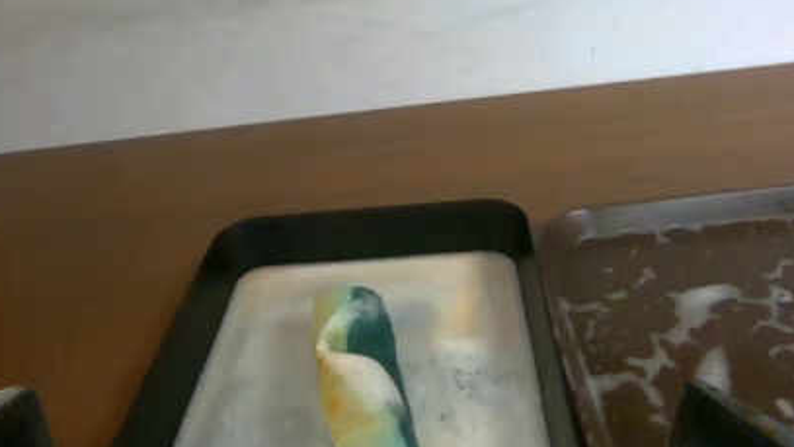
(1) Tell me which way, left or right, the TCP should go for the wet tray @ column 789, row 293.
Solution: Right
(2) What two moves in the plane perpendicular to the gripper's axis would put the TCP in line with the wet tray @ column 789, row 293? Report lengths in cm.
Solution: Right: 22.2 cm and down: 11.7 cm
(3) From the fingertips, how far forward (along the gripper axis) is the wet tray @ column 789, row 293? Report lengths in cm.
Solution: Roughly 20.2 cm
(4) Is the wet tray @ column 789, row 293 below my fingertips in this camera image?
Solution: No
